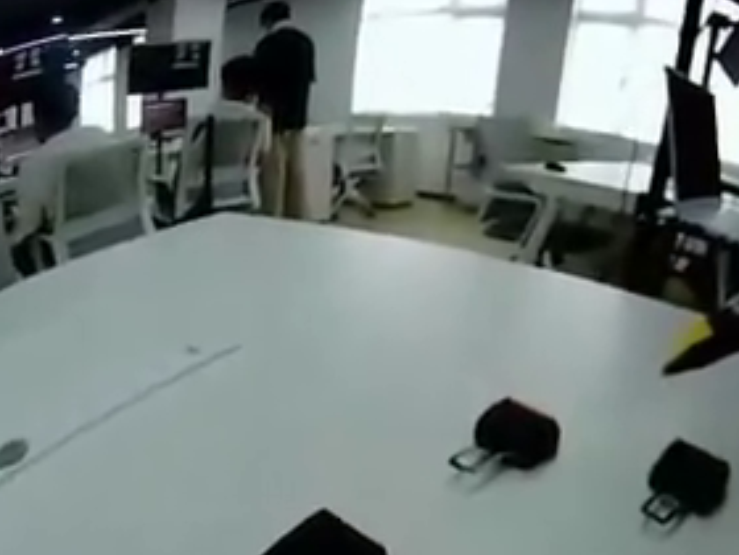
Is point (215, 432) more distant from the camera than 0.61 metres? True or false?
false
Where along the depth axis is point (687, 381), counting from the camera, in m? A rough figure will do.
0.46 metres
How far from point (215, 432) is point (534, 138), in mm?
2765 millimetres
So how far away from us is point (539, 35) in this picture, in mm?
4359 millimetres
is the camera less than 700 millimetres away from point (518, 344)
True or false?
true
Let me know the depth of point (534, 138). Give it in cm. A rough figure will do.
285 centimetres
